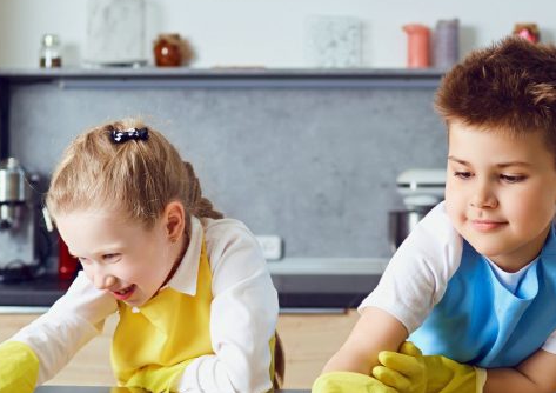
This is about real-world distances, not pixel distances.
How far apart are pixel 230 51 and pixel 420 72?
21.3 inches

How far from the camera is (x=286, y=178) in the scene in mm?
3364

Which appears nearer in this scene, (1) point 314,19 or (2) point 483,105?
(2) point 483,105

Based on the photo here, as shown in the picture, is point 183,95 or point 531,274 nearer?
point 531,274

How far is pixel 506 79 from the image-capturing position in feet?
4.05

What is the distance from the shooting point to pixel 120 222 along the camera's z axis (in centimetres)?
139

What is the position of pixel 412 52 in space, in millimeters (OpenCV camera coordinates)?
(359, -385, 3219)

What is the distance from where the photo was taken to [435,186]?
3.07 meters

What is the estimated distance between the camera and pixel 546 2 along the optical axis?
10.7 ft

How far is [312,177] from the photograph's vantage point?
132 inches

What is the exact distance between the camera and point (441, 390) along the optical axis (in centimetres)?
124

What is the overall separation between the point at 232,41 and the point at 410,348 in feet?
7.22

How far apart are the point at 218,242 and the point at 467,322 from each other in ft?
1.14

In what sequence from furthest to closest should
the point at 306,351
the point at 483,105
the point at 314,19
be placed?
the point at 314,19, the point at 306,351, the point at 483,105

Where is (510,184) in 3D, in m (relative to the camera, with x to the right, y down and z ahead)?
(0.24, -0.01, 1.22)

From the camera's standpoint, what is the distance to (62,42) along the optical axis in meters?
3.38

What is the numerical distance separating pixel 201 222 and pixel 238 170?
5.94 feet

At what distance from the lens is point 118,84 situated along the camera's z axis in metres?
3.38

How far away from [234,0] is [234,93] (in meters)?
0.25

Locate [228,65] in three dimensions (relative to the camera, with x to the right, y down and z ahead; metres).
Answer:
(-0.13, -0.36, 3.31)

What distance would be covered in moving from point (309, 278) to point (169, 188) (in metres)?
1.72

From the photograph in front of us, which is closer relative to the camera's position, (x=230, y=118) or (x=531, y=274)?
(x=531, y=274)

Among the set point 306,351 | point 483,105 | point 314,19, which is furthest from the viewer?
point 314,19
